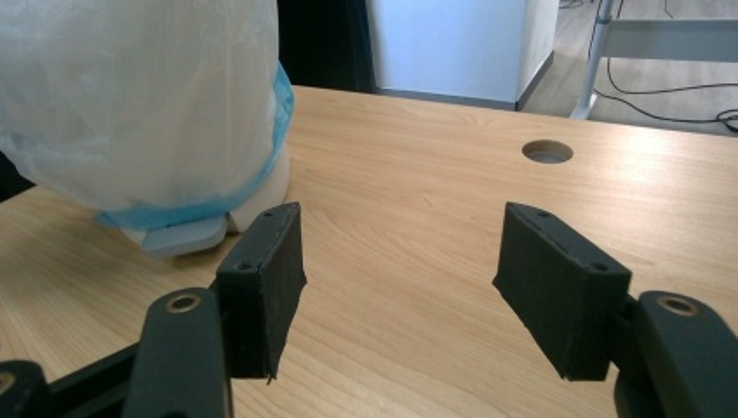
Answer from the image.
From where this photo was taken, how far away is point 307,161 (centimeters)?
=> 44.5
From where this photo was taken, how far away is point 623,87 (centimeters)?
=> 182.9
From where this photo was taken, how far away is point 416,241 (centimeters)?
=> 31.7
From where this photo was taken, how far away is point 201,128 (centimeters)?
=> 26.4
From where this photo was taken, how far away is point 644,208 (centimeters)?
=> 31.5
